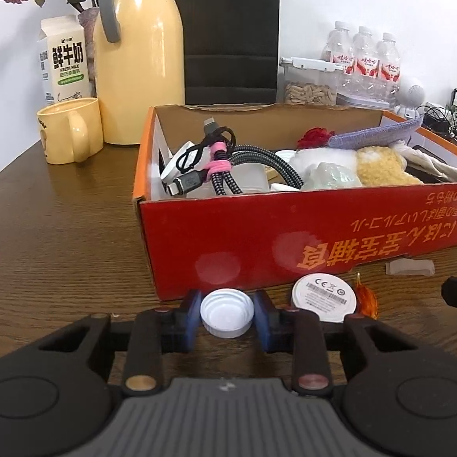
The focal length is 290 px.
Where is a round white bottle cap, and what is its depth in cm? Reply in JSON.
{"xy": [226, 310], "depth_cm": 13.5}
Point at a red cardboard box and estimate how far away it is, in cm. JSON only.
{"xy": [240, 241], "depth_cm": 15.4}
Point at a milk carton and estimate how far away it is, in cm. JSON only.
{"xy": [60, 44], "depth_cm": 36.9}
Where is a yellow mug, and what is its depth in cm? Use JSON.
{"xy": [71, 135], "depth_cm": 31.3}
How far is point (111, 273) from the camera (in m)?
0.194
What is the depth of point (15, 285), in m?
0.178
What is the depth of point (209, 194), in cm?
19.9
